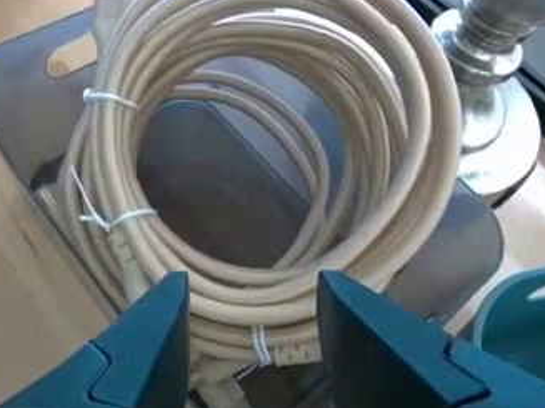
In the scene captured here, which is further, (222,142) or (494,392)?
(222,142)

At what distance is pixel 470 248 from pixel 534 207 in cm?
14.4

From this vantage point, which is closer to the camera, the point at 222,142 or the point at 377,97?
the point at 377,97

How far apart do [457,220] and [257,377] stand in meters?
0.111

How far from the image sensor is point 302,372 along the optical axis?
0.254 meters

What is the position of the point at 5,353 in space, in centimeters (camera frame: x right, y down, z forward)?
(-11.9, 6.7, 22.9)

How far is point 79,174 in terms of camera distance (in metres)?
0.208

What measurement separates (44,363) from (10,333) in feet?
0.069

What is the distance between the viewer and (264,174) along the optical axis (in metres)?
0.310

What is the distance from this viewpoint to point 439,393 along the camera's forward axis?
6.7 cm

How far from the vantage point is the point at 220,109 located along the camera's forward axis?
32.7 cm

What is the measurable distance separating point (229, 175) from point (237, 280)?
11.9 centimetres

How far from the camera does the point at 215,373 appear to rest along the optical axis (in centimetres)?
21.2

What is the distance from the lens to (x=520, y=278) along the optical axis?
0.212m

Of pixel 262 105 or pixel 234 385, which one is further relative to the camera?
pixel 262 105

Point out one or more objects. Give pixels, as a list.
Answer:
- beige coil (265, 129)

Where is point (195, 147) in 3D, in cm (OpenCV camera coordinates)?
(-4.4, -3.2, 30.8)

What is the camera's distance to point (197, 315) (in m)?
0.192
